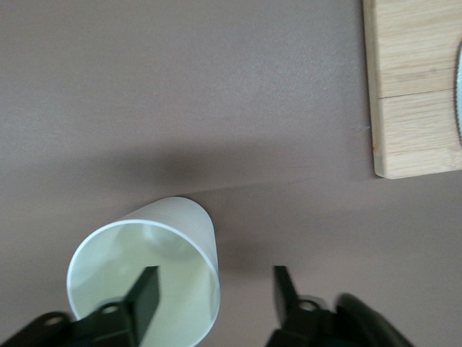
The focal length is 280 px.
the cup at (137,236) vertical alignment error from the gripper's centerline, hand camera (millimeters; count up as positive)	11
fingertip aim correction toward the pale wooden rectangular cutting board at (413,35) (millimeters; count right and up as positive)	[124, 145]
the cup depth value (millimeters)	200
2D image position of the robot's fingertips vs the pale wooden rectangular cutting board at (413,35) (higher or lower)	lower
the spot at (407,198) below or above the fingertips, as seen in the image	above
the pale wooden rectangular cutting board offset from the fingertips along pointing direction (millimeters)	25
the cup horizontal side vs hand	left
